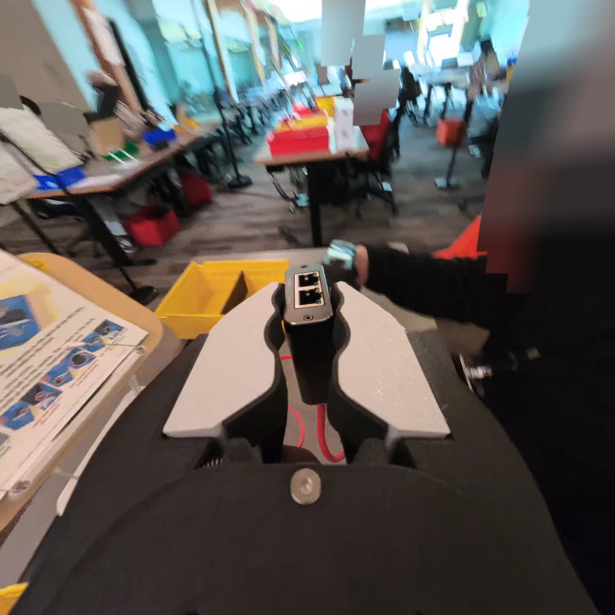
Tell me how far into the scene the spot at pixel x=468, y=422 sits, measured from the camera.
6.4cm.
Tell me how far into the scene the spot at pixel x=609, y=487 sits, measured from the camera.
30.3cm.
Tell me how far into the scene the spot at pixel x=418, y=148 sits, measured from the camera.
417.1cm.
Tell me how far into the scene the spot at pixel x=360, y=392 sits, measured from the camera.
7.1cm.
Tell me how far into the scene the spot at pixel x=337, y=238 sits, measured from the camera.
240.8cm.
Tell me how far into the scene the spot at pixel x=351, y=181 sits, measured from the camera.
272.5cm.
